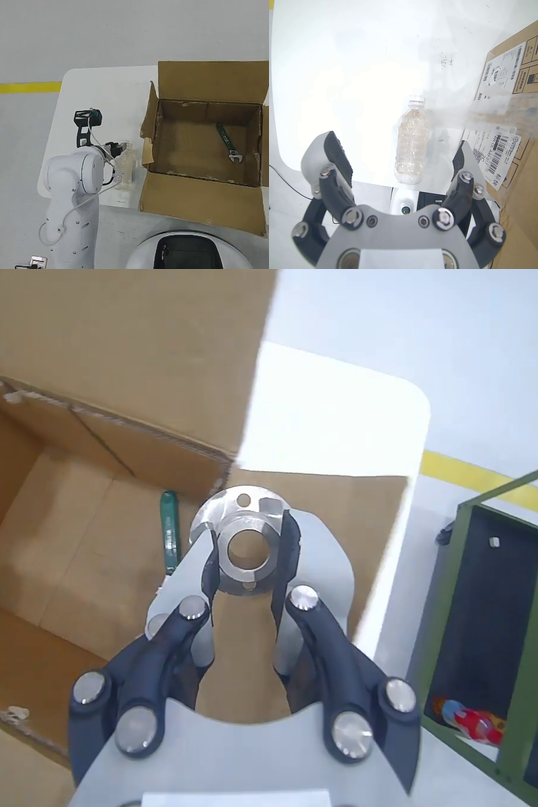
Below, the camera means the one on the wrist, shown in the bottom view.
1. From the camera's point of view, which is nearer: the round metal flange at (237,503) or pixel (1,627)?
round metal flange at (237,503)
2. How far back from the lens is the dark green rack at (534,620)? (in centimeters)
54.8
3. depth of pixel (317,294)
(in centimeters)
119.3
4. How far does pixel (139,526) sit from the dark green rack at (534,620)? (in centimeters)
73.3
